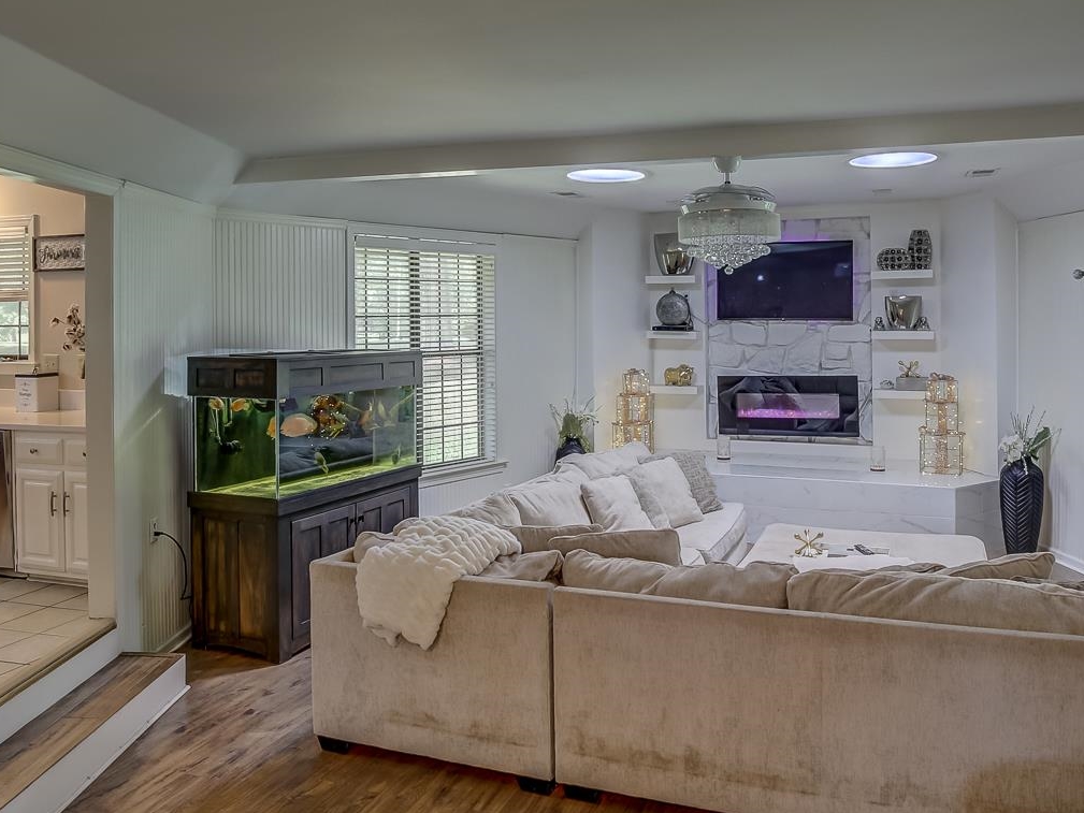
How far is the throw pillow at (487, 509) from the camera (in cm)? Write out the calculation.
Edges: (455, 510), (520, 525)
Real span ≈ 30.9 cm
Span in pixels = √((520 − 455)² + (525 − 510)²) = 67 px
Focal length ≈ 860 px
Distance from the camera = focal length × real span / span in pixels = 860 × 30.9 / 67 = 396.6 cm
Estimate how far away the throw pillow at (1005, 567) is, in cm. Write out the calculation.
Edges: (944, 570), (1052, 569)
Real span ≈ 35.3 cm
Span in pixels = √((1052 − 944)² + (570 − 569)²) = 108 px
Distance from the camera = focal length × real span / span in pixels = 860 × 35.3 / 108 = 281.1 cm
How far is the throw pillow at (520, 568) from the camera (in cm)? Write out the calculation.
Edges: (478, 574), (561, 566)
Real span ≈ 29.3 cm
Span in pixels = √((561 − 478)² + (574 − 566)²) = 83 px
Distance from the camera = focal length × real span / span in pixels = 860 × 29.3 / 83 = 303.6 cm
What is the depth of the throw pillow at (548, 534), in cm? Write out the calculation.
Edges: (510, 532), (601, 530)
Real span ≈ 35.3 cm
Span in pixels = √((601 − 510)² + (532 − 530)²) = 91 px
Distance from the camera = focal length × real span / span in pixels = 860 × 35.3 / 91 = 333.6 cm
